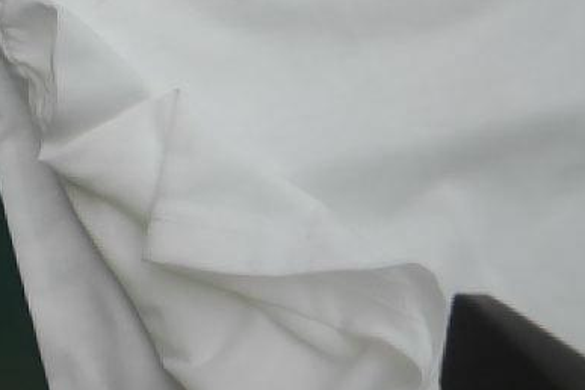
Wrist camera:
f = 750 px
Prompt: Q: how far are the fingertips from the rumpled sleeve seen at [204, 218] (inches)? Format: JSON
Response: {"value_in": 5.2}

